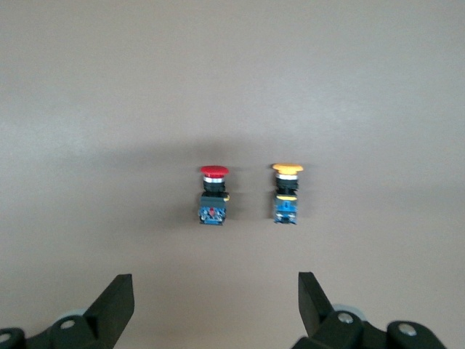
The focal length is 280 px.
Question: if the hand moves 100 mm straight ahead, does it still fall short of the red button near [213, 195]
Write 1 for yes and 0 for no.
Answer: 1

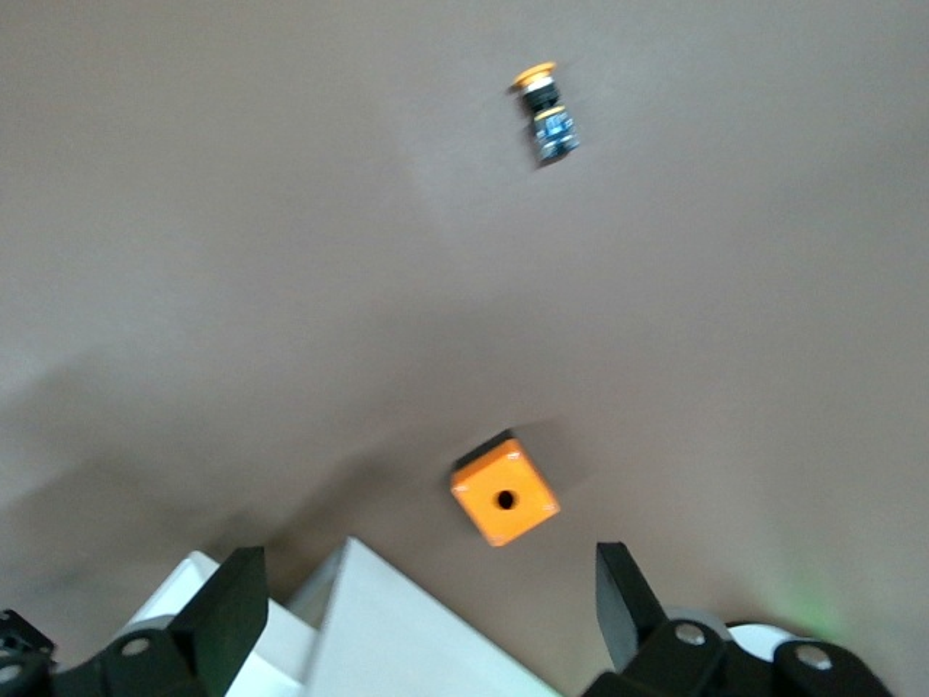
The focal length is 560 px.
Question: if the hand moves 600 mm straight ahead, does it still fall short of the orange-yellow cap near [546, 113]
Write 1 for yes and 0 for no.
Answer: 0

